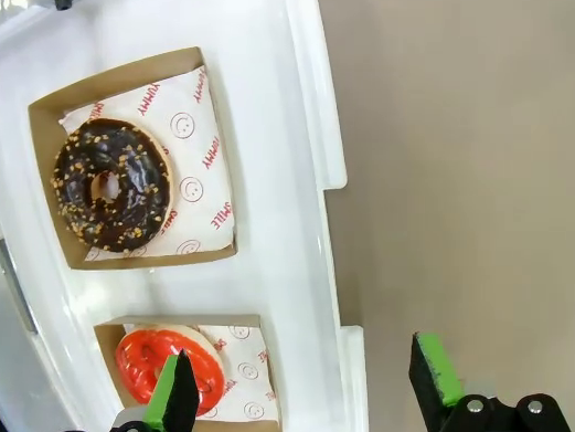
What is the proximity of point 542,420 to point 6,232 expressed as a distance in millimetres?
394

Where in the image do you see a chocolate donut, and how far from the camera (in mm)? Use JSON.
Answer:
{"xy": [110, 183], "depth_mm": 258}

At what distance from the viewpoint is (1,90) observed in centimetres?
26.8

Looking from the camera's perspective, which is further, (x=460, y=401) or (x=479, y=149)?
(x=479, y=149)

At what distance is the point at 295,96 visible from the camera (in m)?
0.243

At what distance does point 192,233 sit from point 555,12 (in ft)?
1.003

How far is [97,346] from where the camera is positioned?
1.082ft

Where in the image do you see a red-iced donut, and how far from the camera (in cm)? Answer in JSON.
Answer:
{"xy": [142, 355], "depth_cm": 28.2}

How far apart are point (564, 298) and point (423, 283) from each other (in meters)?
0.128

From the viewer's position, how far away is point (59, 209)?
258 millimetres

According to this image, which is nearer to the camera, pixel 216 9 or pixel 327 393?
pixel 216 9

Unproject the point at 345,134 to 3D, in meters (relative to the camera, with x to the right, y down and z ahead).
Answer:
(0.038, -0.053, 0.253)

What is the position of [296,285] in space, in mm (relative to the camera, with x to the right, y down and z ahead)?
(6, 49, 279)

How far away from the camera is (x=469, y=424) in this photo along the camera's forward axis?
0.281ft

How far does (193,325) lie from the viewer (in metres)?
0.284

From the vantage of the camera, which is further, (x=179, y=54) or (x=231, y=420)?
(x=231, y=420)

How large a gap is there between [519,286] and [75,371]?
0.410 m

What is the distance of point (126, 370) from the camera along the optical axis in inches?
11.40

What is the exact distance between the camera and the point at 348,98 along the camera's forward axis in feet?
0.809
